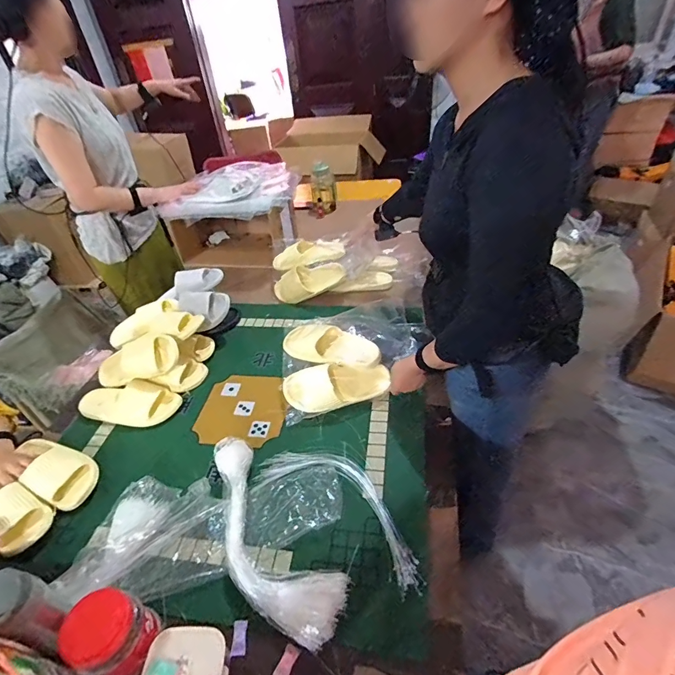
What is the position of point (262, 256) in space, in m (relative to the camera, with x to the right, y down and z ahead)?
(-0.328, -0.351, 1.679)

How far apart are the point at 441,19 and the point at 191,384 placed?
89.8 centimetres

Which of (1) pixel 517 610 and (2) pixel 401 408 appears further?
(1) pixel 517 610

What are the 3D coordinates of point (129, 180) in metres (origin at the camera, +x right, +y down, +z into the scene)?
(-0.779, -0.585, 1.435)

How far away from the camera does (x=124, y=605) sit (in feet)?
1.714

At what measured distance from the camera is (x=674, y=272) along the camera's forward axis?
168.9 cm

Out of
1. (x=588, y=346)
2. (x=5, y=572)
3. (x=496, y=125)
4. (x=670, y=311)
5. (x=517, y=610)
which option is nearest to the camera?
(x=5, y=572)

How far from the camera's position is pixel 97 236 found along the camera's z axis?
139.4 centimetres

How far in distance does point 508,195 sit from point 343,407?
0.549 m

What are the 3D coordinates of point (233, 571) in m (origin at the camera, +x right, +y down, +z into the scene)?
(-0.174, 0.389, 0.624)

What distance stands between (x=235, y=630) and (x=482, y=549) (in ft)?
2.990

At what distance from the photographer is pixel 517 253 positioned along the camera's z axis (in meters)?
0.740

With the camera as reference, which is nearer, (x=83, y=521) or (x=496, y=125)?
(x=496, y=125)

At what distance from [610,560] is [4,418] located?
1793 millimetres

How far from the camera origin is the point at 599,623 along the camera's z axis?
0.224 metres

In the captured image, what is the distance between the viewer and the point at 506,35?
1.816ft

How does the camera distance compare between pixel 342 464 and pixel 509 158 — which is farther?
pixel 342 464

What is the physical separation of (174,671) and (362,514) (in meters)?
0.358

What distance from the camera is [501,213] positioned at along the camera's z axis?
724mm

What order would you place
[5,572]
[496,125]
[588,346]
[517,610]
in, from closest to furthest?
[5,572], [496,125], [517,610], [588,346]

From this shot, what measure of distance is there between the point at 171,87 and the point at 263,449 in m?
1.582

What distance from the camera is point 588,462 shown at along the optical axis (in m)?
1.487

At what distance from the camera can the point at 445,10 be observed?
1.807 ft
